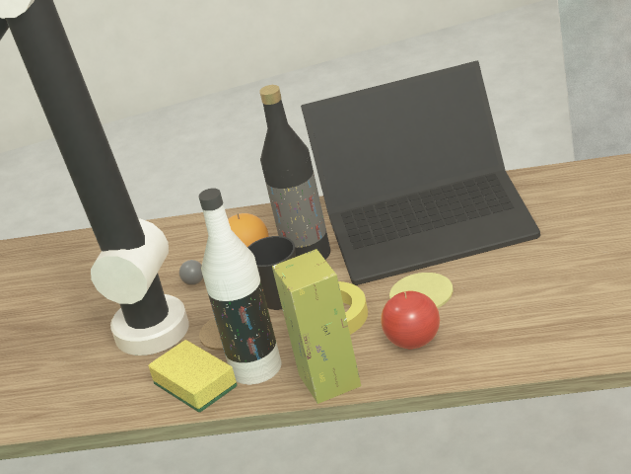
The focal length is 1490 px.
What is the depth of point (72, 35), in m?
4.332
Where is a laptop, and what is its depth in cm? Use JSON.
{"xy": [414, 174], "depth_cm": 244.8}
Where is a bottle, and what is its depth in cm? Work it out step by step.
Position in the image: (291, 180)
Edge pixels: (265, 179), (311, 168)
Size in the image = sqrt((311 - 265)^2 + (179 - 168)^2) = 47 px
Real size: about 7.2 cm
Depth = focal length * real size / size in the image = 1490 * 7.2 / 47 = 228.3 cm
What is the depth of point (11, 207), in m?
4.182
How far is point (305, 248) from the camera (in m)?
2.329
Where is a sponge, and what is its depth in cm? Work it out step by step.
Position in the image: (192, 375)
Edge pixels: (178, 398), (207, 352)
Size in the image = sqrt((207 - 178)^2 + (398 - 352)^2) = 54 px
Real size: about 8.0 cm
Depth = focal length * real size / size in the image = 1490 * 8.0 / 54 = 220.7 cm
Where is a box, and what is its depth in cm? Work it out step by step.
Position in the image: (316, 325)
Edge pixels: (300, 256), (335, 396)
Size in the image = sqrt((335 - 300)^2 + (396 - 256)^2) = 144 px
Real size: about 20.7 cm
Depth = focal length * real size / size in the image = 1490 * 20.7 / 144 = 214.2 cm
